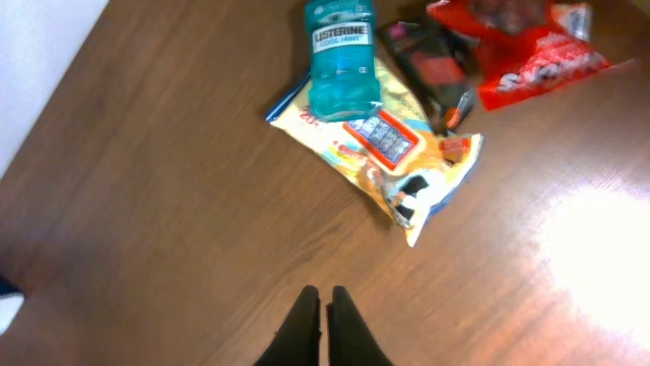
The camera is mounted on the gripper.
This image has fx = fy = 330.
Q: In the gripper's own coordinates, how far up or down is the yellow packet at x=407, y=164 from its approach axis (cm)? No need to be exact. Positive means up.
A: -5
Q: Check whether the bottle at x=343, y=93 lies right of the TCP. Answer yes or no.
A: Yes.
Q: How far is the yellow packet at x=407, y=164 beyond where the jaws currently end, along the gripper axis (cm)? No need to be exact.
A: 23
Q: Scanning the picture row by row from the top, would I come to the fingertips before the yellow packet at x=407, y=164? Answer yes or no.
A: No.
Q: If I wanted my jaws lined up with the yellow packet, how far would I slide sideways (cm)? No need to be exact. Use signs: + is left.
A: -8
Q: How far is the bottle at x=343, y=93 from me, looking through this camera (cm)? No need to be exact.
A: 33
